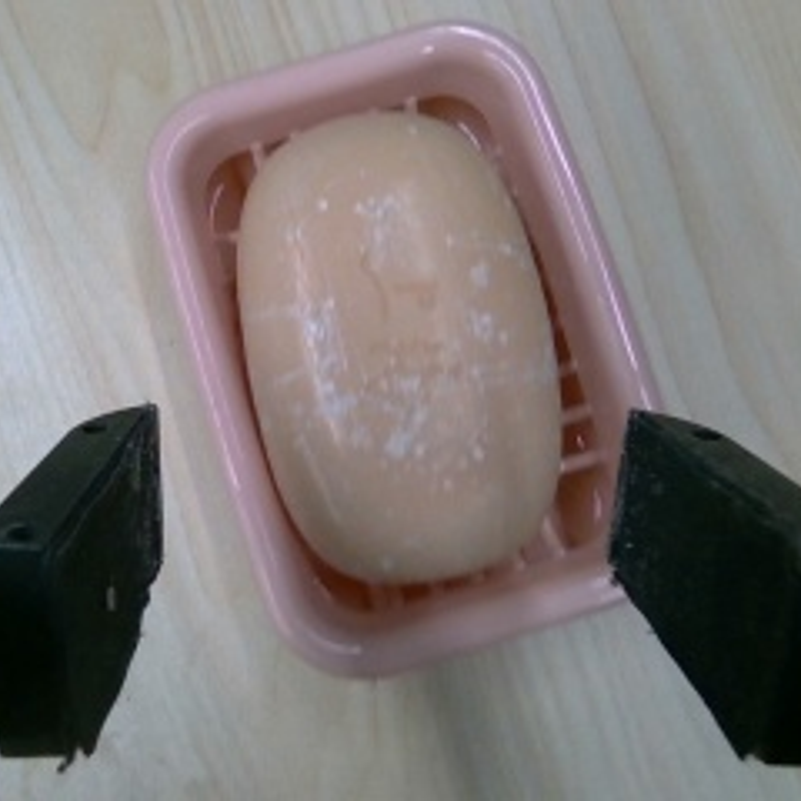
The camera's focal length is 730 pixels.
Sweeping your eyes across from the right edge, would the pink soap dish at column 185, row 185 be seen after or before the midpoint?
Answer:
after
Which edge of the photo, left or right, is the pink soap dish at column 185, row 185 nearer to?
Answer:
left
